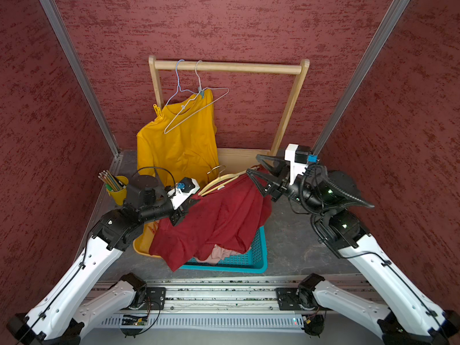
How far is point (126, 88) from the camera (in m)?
0.962
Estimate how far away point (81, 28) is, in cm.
77.7
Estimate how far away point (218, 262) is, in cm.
82.7
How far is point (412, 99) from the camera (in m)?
0.682
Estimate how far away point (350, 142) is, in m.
0.980
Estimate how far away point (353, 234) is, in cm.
44.8
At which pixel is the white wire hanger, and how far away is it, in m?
(209, 103), 0.917 m
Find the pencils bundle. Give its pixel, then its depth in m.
(107, 177), 0.895 m
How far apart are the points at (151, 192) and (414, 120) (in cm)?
85.6
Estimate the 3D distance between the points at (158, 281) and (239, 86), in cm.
89.2
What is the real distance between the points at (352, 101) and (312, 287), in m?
0.832
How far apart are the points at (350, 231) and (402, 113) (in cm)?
55.9
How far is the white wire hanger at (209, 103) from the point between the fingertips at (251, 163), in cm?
47.3
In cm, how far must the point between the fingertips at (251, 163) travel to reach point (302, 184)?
13.3
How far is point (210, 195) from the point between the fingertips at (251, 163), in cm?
17.6
